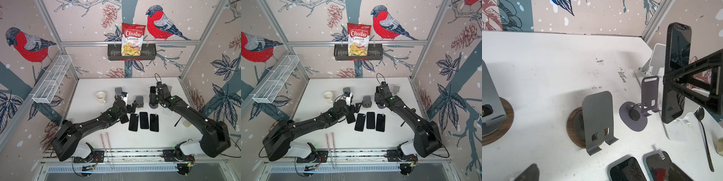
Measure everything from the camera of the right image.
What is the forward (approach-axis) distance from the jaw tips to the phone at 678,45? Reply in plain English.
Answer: The forward distance from the fingertips along the tool axis to the phone at 678,45 is 14.8 cm.
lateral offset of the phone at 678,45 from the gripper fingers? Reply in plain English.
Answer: For the fingers to line up with the phone at 678,45, the hand should shift 12.0 cm right.
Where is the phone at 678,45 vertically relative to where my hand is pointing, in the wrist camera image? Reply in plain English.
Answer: In the eye-in-hand camera, the up/down gap between the gripper's aim and the phone at 678,45 is 5.8 cm up.
